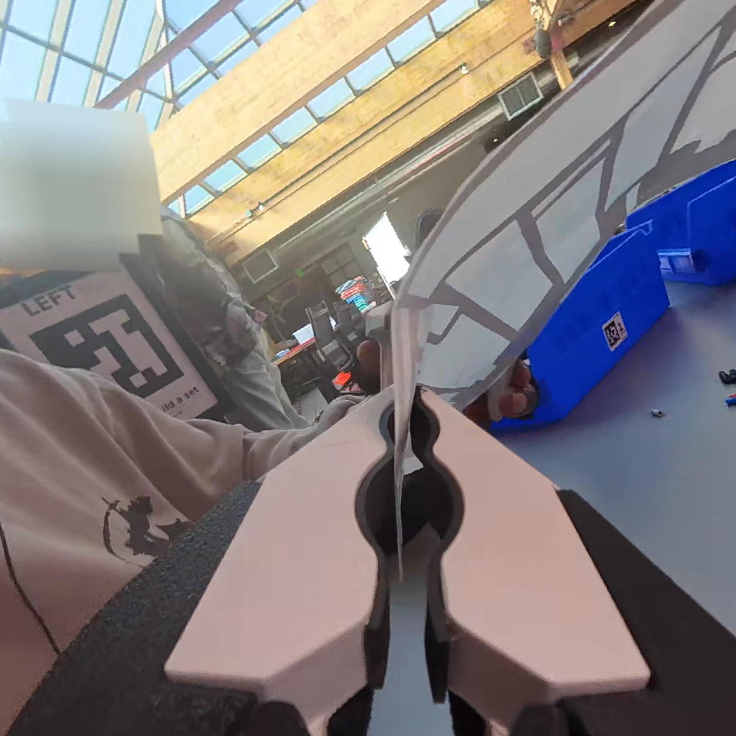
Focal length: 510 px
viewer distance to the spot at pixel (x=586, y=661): 58 mm
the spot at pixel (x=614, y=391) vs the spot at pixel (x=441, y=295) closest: the spot at pixel (x=441, y=295)
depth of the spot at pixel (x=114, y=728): 56 mm
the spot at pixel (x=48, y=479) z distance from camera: 356 mm
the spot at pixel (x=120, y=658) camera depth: 64 mm
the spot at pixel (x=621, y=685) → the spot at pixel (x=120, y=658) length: 63 mm
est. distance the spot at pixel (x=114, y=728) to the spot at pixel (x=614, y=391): 486 mm
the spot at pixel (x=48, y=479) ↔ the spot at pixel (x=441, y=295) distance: 337 mm
